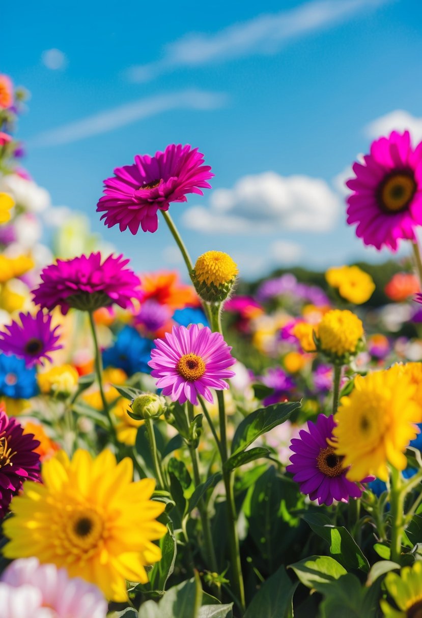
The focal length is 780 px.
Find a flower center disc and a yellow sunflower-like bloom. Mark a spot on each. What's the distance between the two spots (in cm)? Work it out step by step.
Flower center disc: at (85, 529), depth ≈ 47.4 cm
Yellow sunflower-like bloom: at (88, 521), depth ≈ 47.4 cm
Difference across the image ≈ 0.5 cm
Depth difference = 47.4 - 47.4 = 0.0 cm
Distance = sqrt(difference across the image^2 + depth difference^2) = sqrt(0.5^2 + 0.0^2) = 0.5 cm
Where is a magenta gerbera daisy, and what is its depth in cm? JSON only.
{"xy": [152, 187], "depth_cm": 62.9}
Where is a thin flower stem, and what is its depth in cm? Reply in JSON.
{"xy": [202, 502], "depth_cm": 61.7}
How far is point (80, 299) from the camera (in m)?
0.686
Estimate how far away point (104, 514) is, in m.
0.473
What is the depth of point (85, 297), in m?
0.685
